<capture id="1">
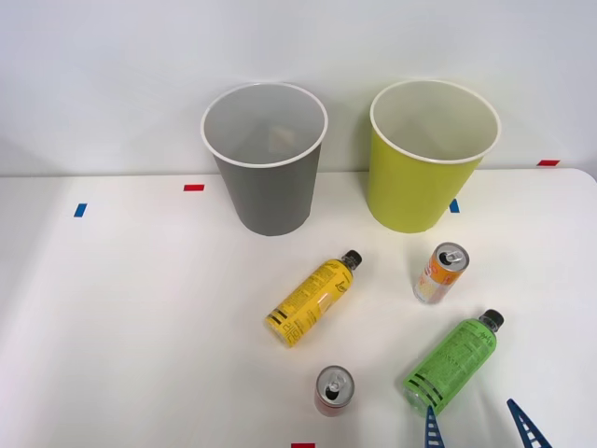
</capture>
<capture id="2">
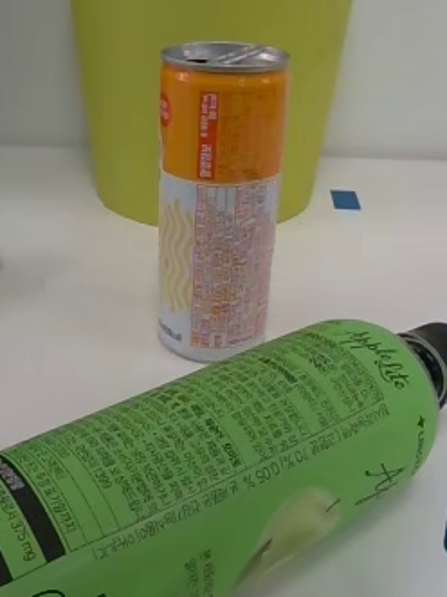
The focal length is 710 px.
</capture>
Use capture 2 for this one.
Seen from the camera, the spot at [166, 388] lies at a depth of 21 cm.
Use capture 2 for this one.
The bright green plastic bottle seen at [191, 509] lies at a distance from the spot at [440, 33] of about 51 cm.
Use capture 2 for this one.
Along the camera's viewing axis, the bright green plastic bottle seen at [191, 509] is 18 cm out.
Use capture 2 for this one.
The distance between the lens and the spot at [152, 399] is 20 cm.
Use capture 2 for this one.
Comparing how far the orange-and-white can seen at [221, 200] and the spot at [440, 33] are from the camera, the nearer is the orange-and-white can seen at [221, 200].
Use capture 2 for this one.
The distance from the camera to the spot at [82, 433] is 18 cm.
